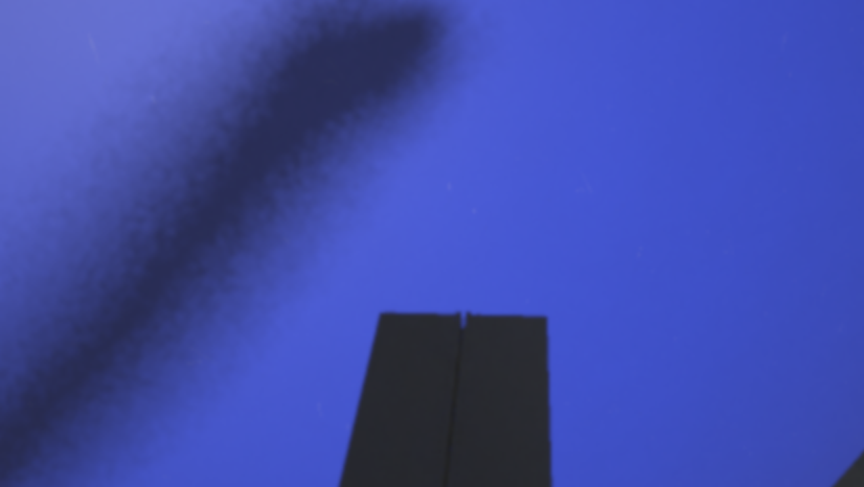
closest to end effector among the spot at (x=345, y=436) and the spot at (x=317, y=12)	the spot at (x=317, y=12)
sideways move to the spot at (x=133, y=125)	left: 154 millimeters
camera depth of the spot at (x=133, y=125)	249 millimeters
